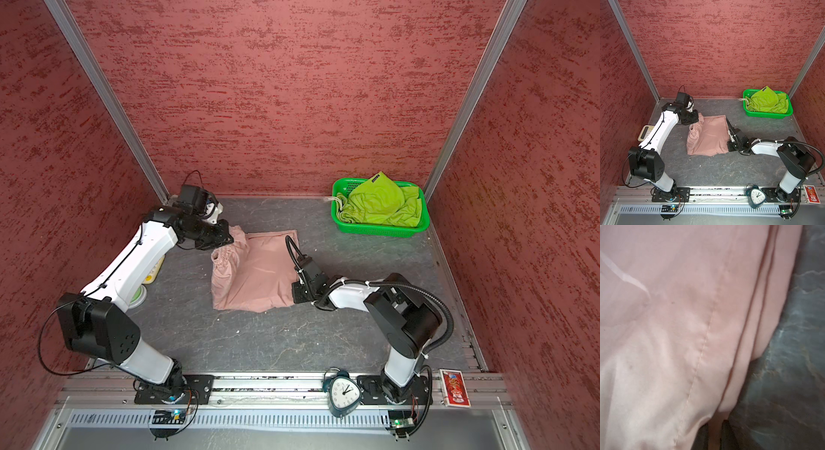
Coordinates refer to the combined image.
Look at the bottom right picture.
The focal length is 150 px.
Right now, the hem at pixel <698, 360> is 4.5 centimetres from the gripper tips.
